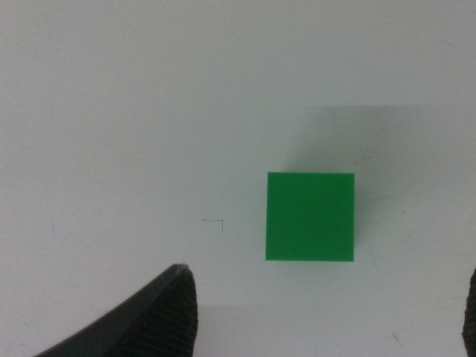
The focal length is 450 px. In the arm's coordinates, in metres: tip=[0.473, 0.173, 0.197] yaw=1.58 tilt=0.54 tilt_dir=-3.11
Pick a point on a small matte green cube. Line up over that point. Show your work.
Small matte green cube: pixel (310, 230)
Going straight down, the gripper lands at: (320, 280)
Error right in the picture ≈ -0.006 m
Error up in the picture ≈ 0.028 m
Picture right, in the arm's axes = (cos(yaw), sin(yaw)) = (cos(1.58), sin(1.58)) = (-0.009, 1.000)
Picture up, in the arm's axes = (-sin(yaw), cos(yaw)) = (-1.000, -0.009)
Move = error right × picture right + error up × picture up = -0.006 × (-0.009, 1.000) + 0.028 × (-1.000, -0.009) = (-0.028, -0.006) m
Goal = tip + move = (0.473, 0.173) + (-0.028, -0.006) = (0.445, 0.167) m
Length of the move = √((-0.028)² + (-0.006)²) = 0.029 m
Lined up to begin with (within 0.02 m)? 0.029 ≥ 0.02, so no
